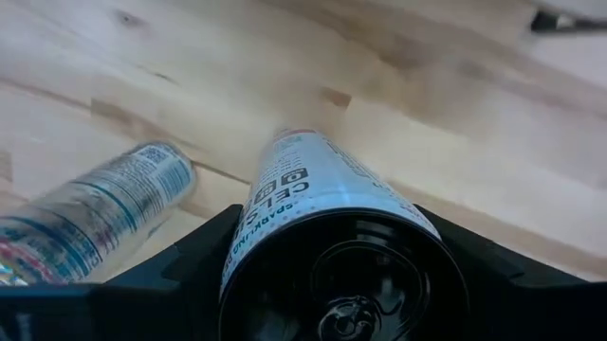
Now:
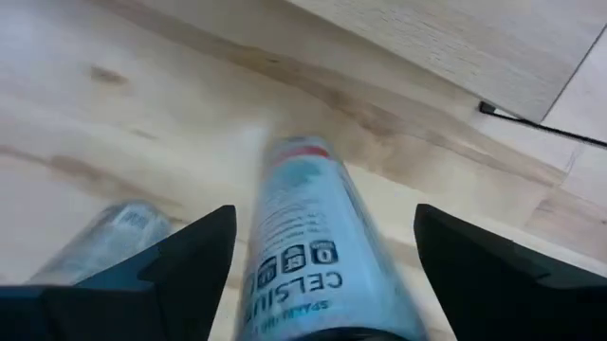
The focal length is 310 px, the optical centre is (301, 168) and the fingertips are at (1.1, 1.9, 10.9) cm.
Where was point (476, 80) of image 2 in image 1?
out of view
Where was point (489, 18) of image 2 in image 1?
out of view
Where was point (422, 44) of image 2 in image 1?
out of view
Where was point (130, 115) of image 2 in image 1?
[152, 57]
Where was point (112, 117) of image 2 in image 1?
[137, 61]
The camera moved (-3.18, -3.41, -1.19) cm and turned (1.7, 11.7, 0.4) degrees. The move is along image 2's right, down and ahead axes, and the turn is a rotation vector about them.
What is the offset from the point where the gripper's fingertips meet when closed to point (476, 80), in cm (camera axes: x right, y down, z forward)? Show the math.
Match in image 1: out of view, so can't triangulate
Estimated depth ≈ 17.0 cm
Right of the camera = (x - centre x) · depth / focal length = (476 - 301) · 17.0 / 310 = 9.6 cm
Down from the camera = (y - centre y) · depth / focal length = (80 - 168) · 17.0 / 310 = -4.8 cm
Offset = (right, down, depth) - fingertips = (9.6, -4.8, 17.0) - (1.1, 1.9, 10.9) = (8.5, -6.7, 6.1) cm
Would the fingertips close on that exact spot? no
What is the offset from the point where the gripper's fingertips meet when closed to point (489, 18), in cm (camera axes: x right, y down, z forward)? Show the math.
Match in image 1: out of view, so can't triangulate
Estimated depth ≈ 15.8 cm
Right of the camera ≈ 9.8 cm
Down from the camera ≈ -7.8 cm
Offset = (right, down, depth) - fingertips = (9.8, -7.8, 15.8) - (1.1, 1.9, 10.9) = (8.7, -9.7, 4.9) cm
Would the fingertips close on that exact spot? no
